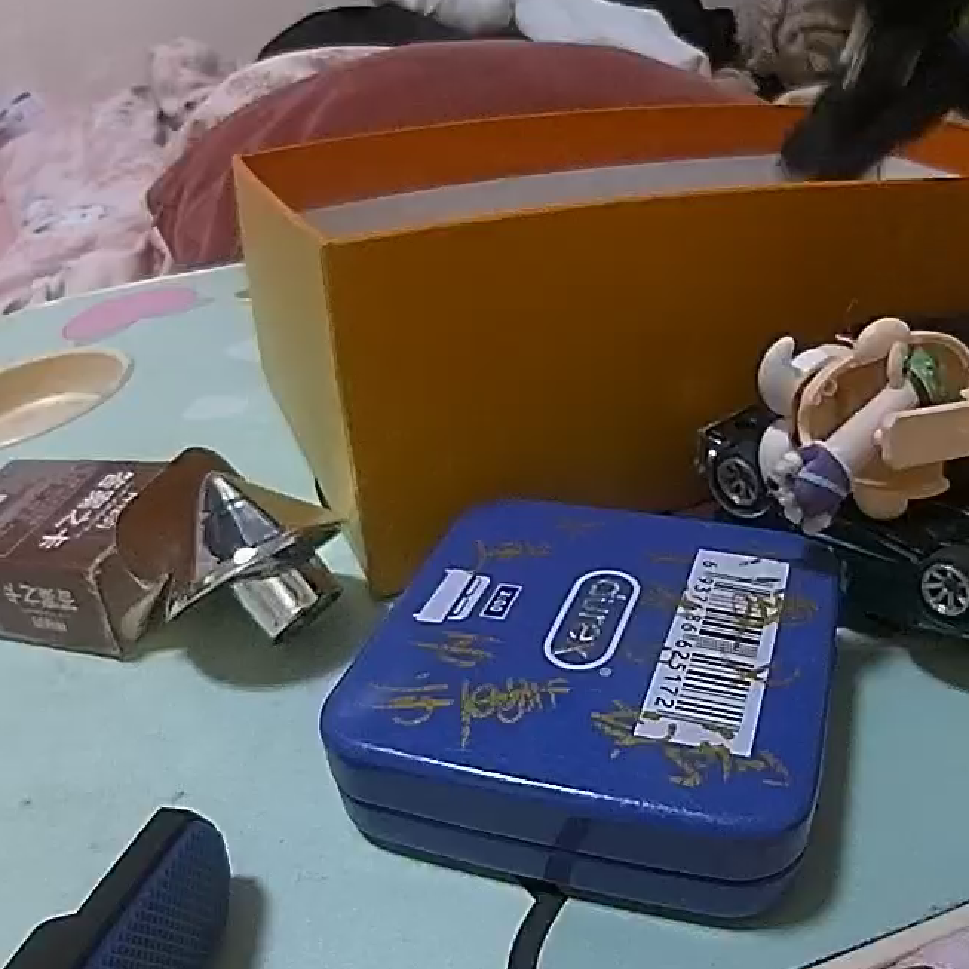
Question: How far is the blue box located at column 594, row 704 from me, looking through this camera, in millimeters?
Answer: Somewhere near 116mm.

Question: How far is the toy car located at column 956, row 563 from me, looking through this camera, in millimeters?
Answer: Somewhere near 139mm.

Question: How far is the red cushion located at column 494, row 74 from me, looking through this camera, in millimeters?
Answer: Somewhere near 405mm.

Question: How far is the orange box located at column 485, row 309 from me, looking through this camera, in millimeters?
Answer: Somewhere near 145mm.

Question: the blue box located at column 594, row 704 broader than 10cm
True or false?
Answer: false

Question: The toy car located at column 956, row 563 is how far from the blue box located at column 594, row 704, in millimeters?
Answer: It comes to 64mm.

